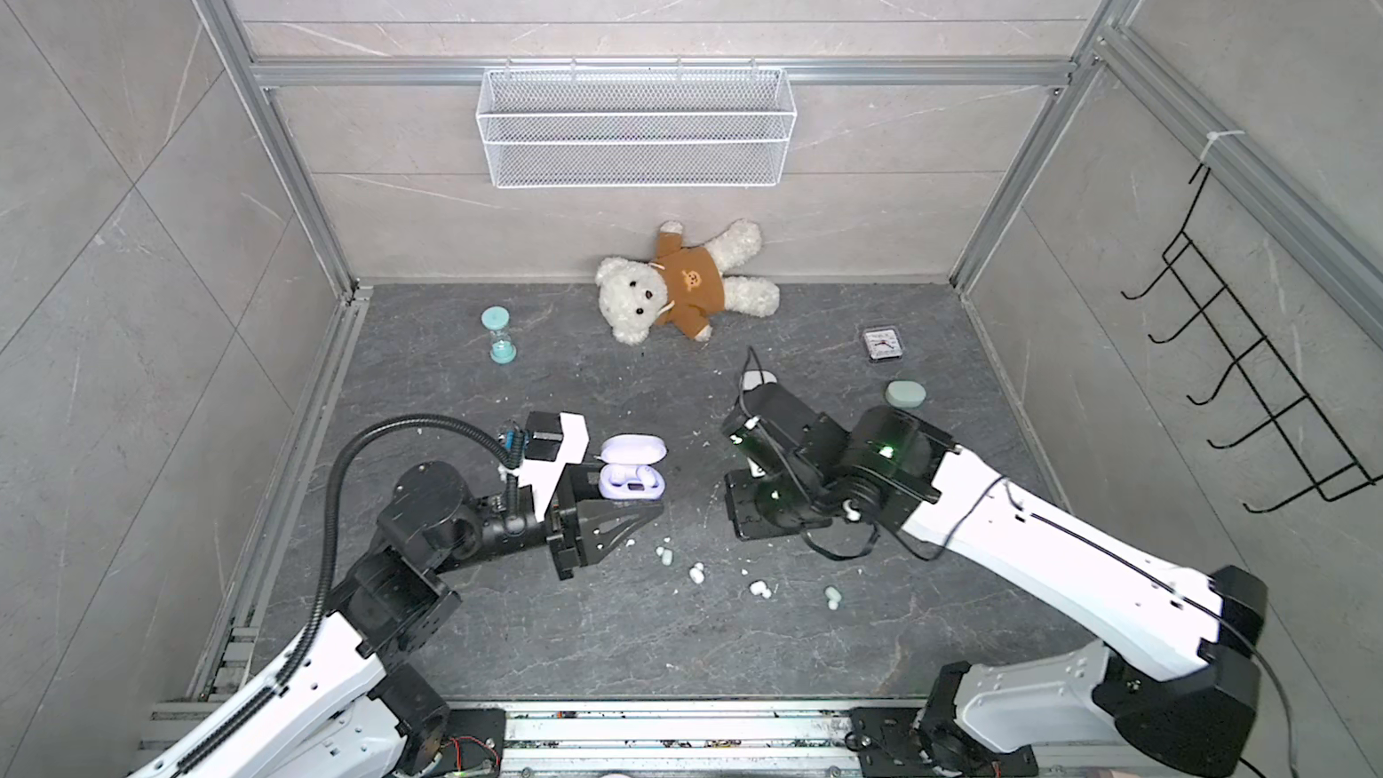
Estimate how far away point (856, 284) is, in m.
1.24
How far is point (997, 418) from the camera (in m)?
1.05
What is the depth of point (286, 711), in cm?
46.2
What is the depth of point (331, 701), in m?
0.48
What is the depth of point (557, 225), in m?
1.17
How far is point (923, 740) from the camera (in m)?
0.73
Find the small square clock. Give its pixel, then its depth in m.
(882, 343), 1.115 m
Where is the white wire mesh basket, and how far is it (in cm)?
(533, 138), 102.1 cm
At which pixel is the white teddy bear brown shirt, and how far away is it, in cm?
(684, 286), 112.8 cm
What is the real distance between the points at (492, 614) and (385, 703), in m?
0.21
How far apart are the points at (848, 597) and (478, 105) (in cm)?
82.5
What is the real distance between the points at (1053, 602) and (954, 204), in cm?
86.5
